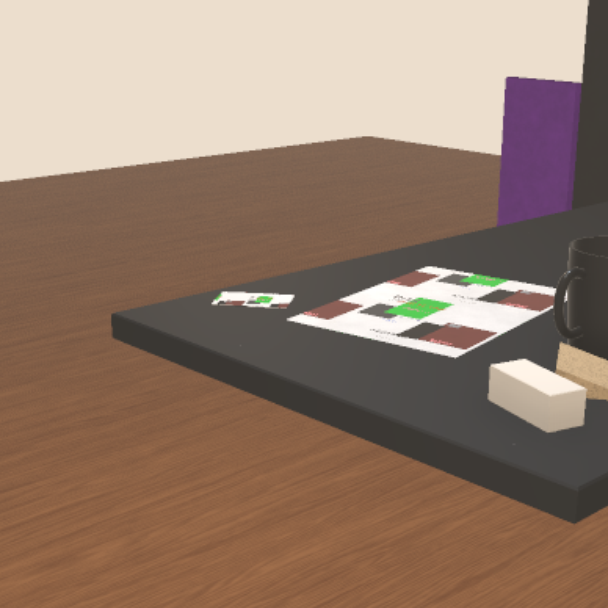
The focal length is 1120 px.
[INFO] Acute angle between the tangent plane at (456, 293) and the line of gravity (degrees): 90 degrees
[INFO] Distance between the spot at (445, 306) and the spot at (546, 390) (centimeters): 36.4 cm
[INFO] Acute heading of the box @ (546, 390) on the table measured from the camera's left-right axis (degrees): 64 degrees
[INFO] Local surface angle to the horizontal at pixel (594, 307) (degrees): 86 degrees
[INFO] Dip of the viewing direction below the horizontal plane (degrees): 16 degrees
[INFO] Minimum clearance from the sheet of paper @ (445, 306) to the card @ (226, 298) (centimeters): 2.7 cm
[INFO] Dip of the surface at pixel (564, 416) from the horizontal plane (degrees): 90 degrees
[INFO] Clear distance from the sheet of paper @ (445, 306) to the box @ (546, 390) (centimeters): 11.0 cm
